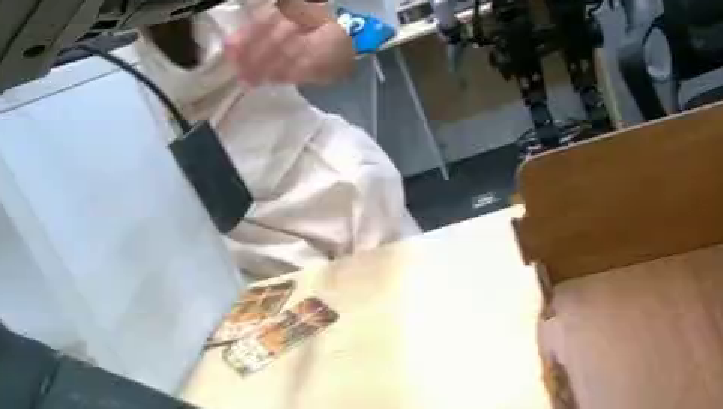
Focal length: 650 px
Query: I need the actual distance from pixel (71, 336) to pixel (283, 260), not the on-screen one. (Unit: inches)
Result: ~12.9 inches
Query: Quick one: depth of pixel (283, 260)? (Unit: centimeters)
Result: ~74.3 centimeters
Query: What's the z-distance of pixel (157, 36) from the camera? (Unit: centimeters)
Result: ~77.7 centimeters
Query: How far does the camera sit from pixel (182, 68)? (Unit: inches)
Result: ~30.8 inches
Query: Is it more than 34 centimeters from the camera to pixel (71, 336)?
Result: Yes
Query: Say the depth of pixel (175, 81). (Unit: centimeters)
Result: ~79.1 centimeters
